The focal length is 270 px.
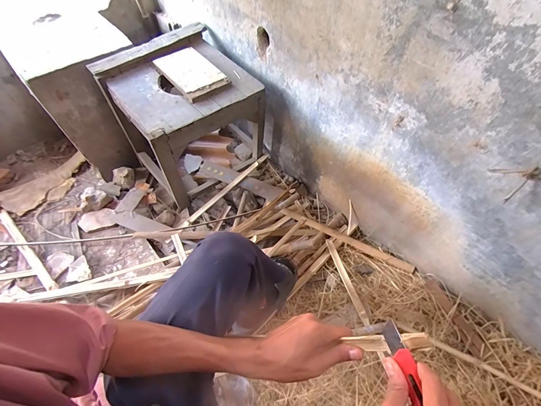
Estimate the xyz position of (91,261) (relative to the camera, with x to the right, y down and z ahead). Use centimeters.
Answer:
(-66.1, 21.5, 100.1)

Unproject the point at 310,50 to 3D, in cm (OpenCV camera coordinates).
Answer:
(11.3, -43.5, 77.3)

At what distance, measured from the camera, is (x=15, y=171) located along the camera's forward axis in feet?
3.958

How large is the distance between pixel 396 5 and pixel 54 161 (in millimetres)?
1467

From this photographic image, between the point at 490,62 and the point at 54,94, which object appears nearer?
the point at 490,62

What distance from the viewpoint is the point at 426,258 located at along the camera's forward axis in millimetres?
908

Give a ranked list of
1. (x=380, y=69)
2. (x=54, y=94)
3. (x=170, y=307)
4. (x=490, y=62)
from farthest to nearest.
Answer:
(x=54, y=94) → (x=380, y=69) → (x=490, y=62) → (x=170, y=307)

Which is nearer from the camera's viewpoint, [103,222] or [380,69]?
[380,69]

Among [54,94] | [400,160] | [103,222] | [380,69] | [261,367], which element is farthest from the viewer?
[103,222]

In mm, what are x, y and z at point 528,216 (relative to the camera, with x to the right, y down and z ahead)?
(561, 29, 590)

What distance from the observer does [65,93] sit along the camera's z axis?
34.99 inches

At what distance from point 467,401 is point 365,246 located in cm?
50.6

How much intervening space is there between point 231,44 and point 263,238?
2.470ft

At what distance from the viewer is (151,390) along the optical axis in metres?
0.457

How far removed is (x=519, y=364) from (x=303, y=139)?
94.8 centimetres

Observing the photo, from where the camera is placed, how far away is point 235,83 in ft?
3.059

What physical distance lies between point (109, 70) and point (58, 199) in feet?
1.991

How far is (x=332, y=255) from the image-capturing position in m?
1.011

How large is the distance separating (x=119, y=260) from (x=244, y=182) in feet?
1.849

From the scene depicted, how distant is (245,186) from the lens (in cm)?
113.8

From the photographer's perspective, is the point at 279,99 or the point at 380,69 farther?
the point at 279,99

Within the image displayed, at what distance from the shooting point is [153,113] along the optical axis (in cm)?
83.9

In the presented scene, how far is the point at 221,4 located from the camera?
961mm
